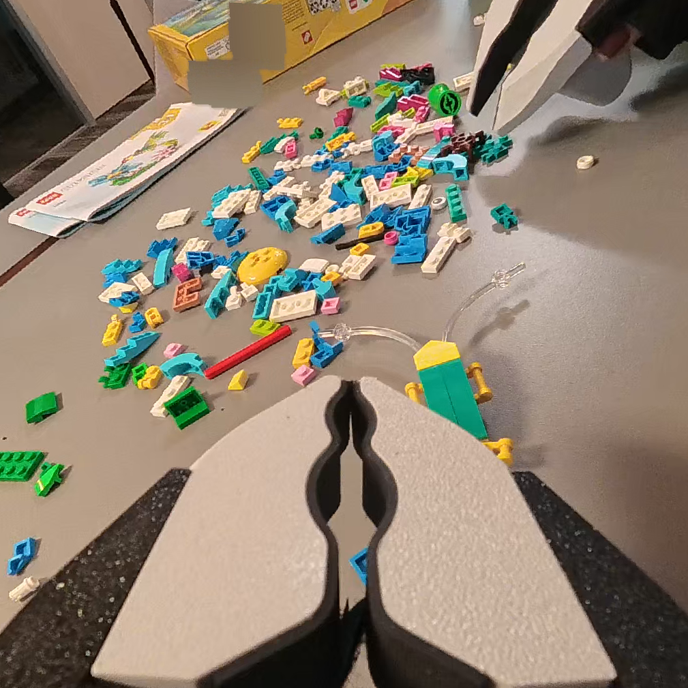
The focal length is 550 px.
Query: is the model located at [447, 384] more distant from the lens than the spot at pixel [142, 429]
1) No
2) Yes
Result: 1)
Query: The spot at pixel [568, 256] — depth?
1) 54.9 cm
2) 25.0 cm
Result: 2)
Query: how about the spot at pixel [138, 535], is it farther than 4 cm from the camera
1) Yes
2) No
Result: 1)
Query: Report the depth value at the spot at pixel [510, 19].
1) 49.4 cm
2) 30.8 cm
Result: 2)
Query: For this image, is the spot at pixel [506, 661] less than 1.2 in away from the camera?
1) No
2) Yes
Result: 1)
